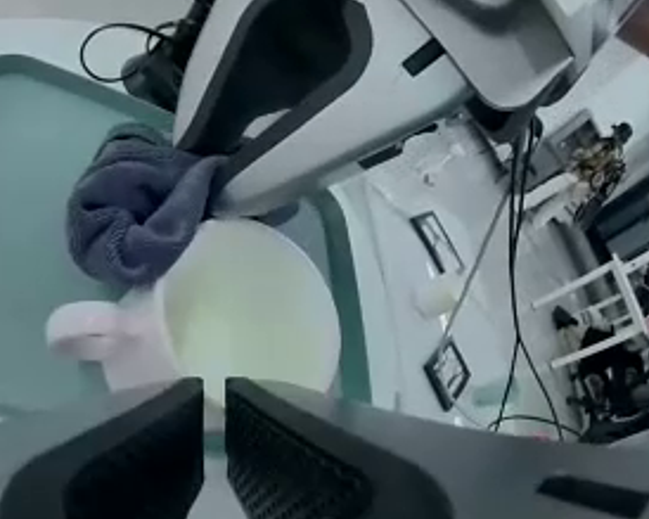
- What depth does the camera see point (x=294, y=408) at?
- 9.2 cm.
- What depth does the camera see point (x=62, y=93) at?
- 20.7 cm.
- What depth does the camera see point (x=503, y=354) at?
- 111.9 cm.
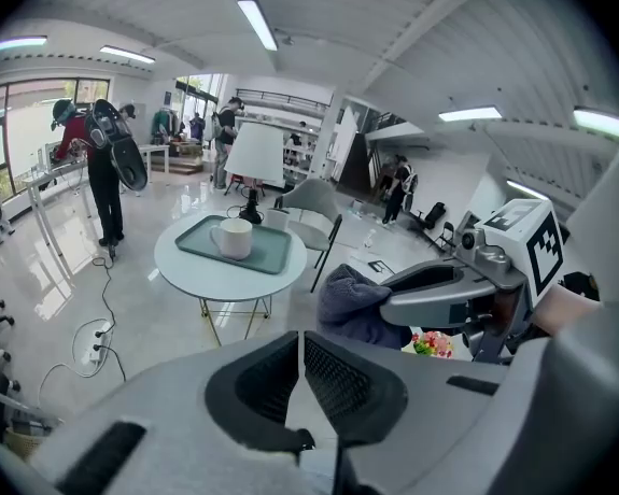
- What depth does the camera see point (x=184, y=131) at?
- 329.9 cm.
- What depth does the camera see point (x=309, y=276) at?
- 148.4 cm.
- What depth does the camera see point (x=179, y=234) at?
- 43.3 cm.
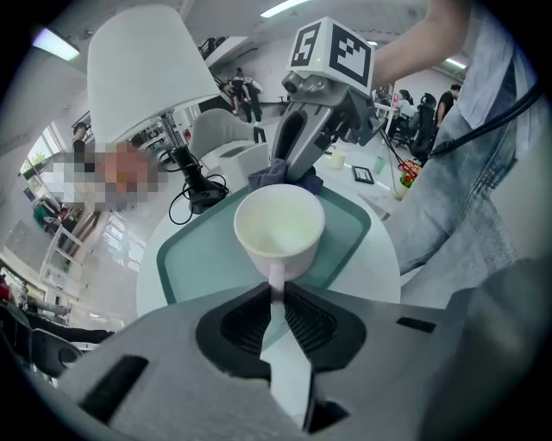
- What depth does the camera see point (x=208, y=208) at?
- 25.5 cm.
- What depth does the camera see point (x=183, y=240) at?
- 22.4 cm.
- What depth does the camera see point (x=293, y=195) at?
- 14.5 cm.
